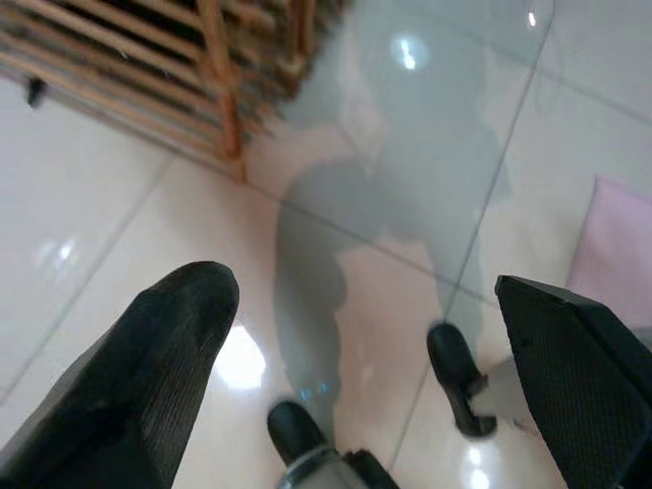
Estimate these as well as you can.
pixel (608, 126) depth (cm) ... 84.1
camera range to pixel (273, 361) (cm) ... 63.0
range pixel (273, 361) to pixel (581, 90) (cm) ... 81.8
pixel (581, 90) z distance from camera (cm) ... 85.1
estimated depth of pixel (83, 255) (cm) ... 61.9
